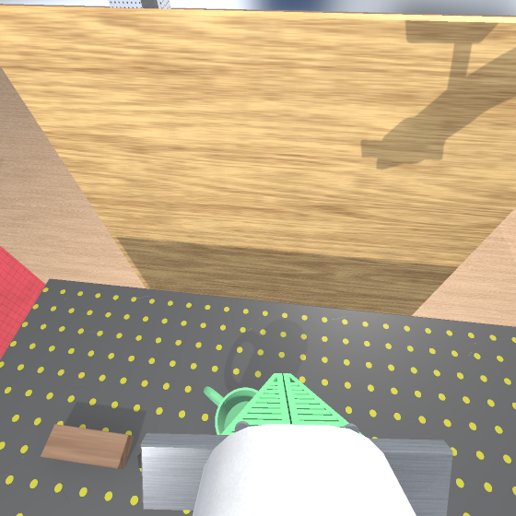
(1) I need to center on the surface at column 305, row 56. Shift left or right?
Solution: right
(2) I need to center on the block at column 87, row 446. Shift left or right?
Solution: left
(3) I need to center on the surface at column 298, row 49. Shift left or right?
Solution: right
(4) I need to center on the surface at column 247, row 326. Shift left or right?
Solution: left
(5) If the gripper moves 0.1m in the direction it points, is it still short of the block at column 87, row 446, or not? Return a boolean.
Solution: true
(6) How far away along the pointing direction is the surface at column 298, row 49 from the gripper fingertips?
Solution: approximately 0.28m
